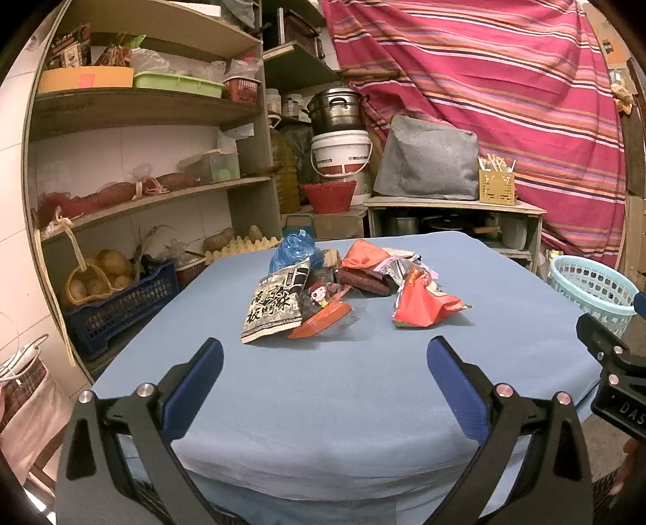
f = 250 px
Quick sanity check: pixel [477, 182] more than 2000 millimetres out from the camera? Nope.
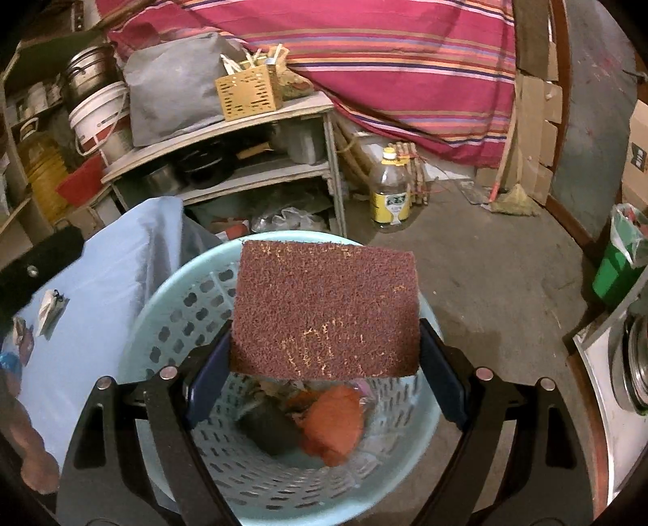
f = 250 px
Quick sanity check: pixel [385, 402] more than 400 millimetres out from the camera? Nope.
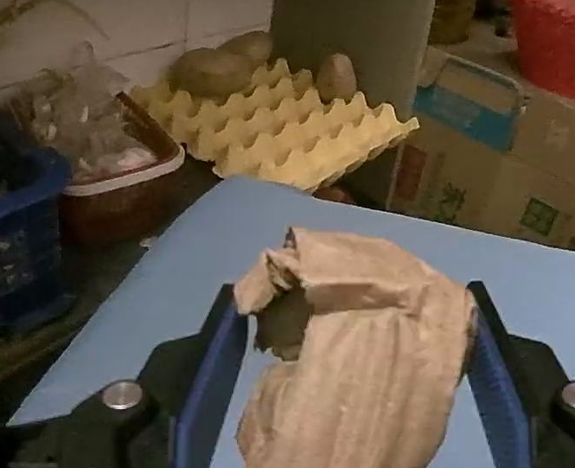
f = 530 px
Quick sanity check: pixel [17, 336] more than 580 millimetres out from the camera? Nope.
